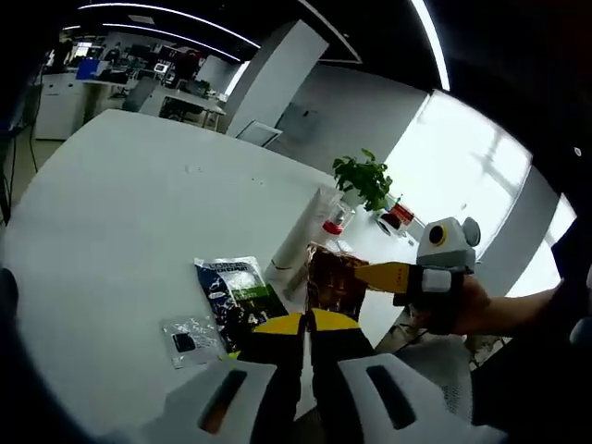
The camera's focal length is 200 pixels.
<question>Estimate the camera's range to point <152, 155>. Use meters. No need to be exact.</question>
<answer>around 0.42 meters</answer>
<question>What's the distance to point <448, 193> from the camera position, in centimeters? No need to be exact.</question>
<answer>around 190 centimeters</answer>
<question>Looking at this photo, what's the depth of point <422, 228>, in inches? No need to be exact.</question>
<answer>around 83 inches</answer>
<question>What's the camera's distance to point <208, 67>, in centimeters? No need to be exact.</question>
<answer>around 388 centimeters</answer>
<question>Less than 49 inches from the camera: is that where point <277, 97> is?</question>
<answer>no</answer>
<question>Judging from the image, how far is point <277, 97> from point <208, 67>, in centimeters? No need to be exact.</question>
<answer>around 369 centimeters</answer>
